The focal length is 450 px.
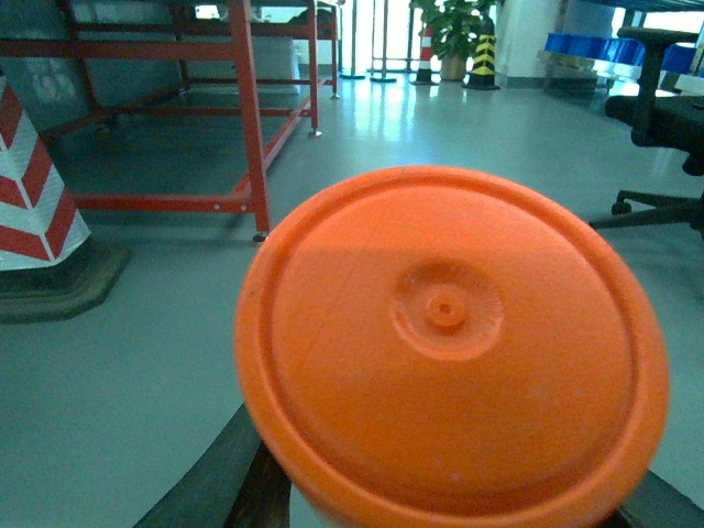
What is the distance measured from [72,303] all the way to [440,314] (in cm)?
124.1

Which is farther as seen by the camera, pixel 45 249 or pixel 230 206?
pixel 230 206

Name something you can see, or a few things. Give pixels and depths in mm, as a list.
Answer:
- orange lid (451,341): 64 mm

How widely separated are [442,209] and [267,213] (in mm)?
1361

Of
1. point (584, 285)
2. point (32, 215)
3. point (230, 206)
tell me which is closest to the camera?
point (584, 285)

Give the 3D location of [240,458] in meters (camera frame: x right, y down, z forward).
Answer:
(-0.019, 0.028, 0.068)

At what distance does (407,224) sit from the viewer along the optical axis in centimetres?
6.4

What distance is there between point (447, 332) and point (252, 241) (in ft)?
4.629

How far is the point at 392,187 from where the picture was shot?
0.215 feet

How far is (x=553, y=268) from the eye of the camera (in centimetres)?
6.3

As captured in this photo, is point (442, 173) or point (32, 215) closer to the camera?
point (442, 173)

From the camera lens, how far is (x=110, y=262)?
1238mm

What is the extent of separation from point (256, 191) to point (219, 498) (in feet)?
4.313

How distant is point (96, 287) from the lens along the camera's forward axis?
3.712ft

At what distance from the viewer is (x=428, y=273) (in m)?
0.064

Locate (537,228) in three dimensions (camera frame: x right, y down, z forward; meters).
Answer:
(0.026, -0.007, 0.064)

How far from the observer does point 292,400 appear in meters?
0.063

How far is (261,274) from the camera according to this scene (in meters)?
0.064
